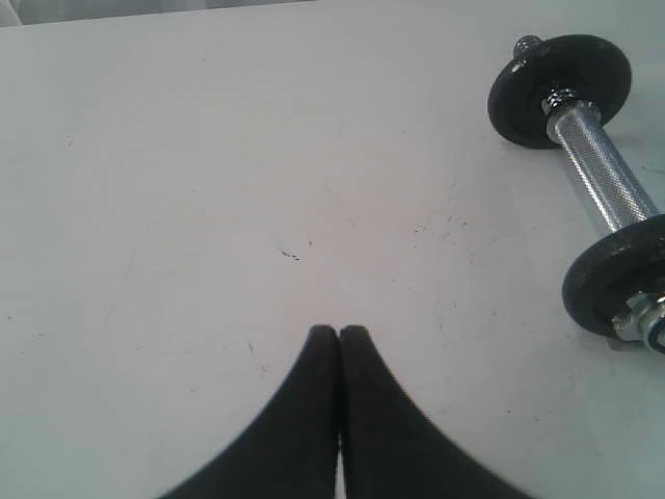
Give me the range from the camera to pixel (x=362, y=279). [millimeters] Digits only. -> 300
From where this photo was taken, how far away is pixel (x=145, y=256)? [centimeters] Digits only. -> 32.6
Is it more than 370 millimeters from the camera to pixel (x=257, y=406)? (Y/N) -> N
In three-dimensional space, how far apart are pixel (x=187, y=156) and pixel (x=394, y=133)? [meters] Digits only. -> 0.168
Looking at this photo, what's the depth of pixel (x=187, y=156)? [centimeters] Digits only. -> 41.1
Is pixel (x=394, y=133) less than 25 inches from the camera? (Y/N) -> Y
